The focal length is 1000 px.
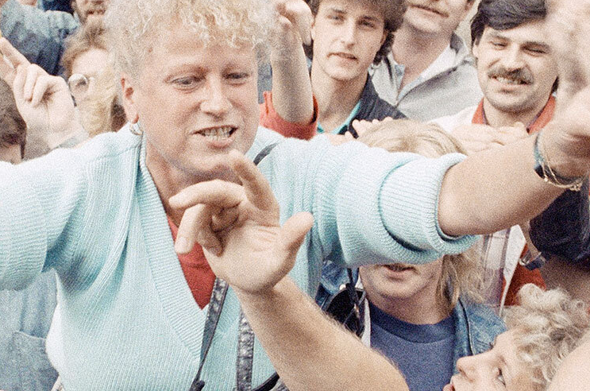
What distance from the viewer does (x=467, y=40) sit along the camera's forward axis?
4622 mm

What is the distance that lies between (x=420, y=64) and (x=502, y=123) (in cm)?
71

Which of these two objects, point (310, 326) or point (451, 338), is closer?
point (310, 326)

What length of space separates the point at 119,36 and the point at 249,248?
2.19ft

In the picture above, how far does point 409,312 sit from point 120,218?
104cm

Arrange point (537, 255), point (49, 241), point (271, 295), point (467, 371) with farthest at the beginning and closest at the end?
point (537, 255) → point (467, 371) → point (49, 241) → point (271, 295)

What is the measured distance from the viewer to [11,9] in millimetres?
3921

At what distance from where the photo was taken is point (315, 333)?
4.67 feet

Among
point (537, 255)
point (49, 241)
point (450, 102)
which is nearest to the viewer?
point (49, 241)

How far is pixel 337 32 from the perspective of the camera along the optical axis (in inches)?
131

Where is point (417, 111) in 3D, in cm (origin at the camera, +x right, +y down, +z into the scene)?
(46, -32, 389)

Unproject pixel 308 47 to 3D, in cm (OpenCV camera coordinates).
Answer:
(5, -56, 384)

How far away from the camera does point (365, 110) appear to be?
3.39 m

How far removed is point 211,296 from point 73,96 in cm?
187

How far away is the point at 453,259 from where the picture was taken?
2649 millimetres

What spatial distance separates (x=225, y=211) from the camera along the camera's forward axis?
1418 mm

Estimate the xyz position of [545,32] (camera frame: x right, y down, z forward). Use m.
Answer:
(0.78, -0.51, 3.27)

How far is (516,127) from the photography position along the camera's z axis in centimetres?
287

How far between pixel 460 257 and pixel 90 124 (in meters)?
1.14

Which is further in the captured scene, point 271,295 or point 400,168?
point 400,168

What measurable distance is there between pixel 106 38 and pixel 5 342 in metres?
0.97

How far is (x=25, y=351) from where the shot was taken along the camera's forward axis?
258cm

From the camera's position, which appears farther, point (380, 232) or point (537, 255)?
point (537, 255)
